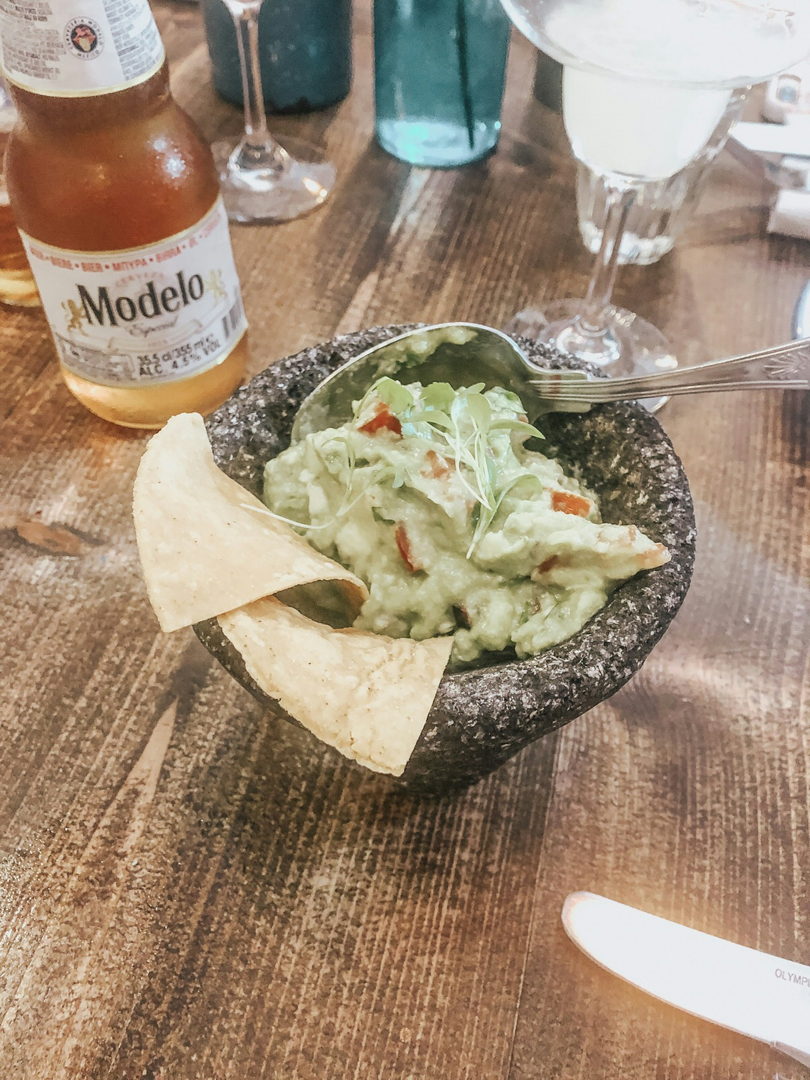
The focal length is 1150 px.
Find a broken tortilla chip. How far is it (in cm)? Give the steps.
Pixel: (213, 533)
Endpoints: (139, 465), (358, 607)
Apparent size = √((358 − 139)² + (607 − 465)²) = 261 px
Actual size ≈ 7.2 cm
Distance = focal length × actual size ÷ apparent size = 1150 × 7.2 ÷ 261 = 31.7 cm
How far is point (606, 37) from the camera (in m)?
0.432
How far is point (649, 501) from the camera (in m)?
0.349
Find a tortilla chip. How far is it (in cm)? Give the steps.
Pixel: (342, 681)
Endpoints: (219, 620), (424, 719)
Apparent size = √((424 − 219)² + (719 − 620)²) = 228 px
Actual size ≈ 6.0 cm
Distance = focal length × actual size ÷ apparent size = 1150 × 6.0 ÷ 228 = 30.3 cm
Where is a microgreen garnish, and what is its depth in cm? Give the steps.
Pixel: (458, 436)
Endpoints: (385, 376), (508, 488)
Apparent size = √((508 − 385)² + (488 − 376)²) = 166 px
Actual size ≈ 4.9 cm
Distance = focal length × actual size ÷ apparent size = 1150 × 4.9 ÷ 166 = 33.9 cm
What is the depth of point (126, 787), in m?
0.369
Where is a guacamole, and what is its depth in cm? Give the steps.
Pixel: (456, 521)
Endpoints: (290, 446), (611, 589)
Apparent size = √((611 − 290)² + (589 − 446)²) = 351 px
Actual size ≈ 10.1 cm
Distance = focal length × actual size ÷ apparent size = 1150 × 10.1 ÷ 351 = 33.1 cm
